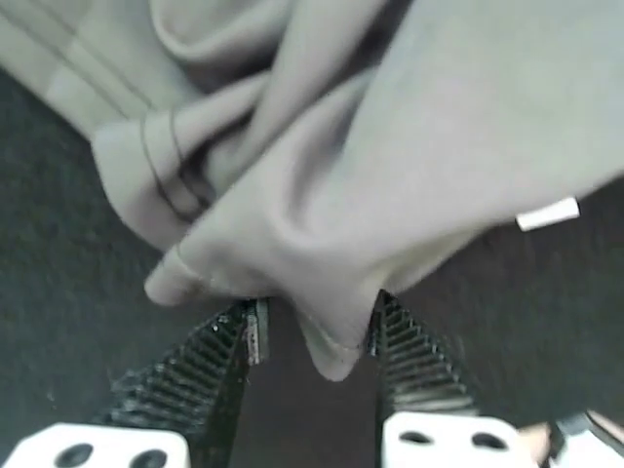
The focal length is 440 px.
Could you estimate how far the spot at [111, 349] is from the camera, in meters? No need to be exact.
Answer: 0.17 m.
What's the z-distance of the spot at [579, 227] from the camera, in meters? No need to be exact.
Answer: 0.14 m.
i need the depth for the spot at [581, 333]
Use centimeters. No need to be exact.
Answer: 16 cm.
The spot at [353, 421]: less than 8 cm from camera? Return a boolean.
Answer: False
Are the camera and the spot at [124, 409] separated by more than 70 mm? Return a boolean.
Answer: True
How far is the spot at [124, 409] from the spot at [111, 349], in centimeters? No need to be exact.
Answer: 8 cm.
